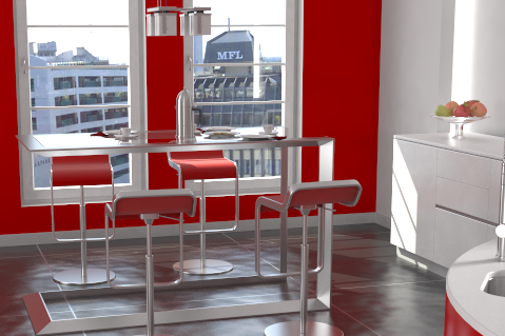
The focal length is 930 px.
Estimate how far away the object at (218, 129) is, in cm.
574.5
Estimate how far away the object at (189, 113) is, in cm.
538.6
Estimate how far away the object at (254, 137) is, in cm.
526.9
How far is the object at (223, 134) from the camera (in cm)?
545.1
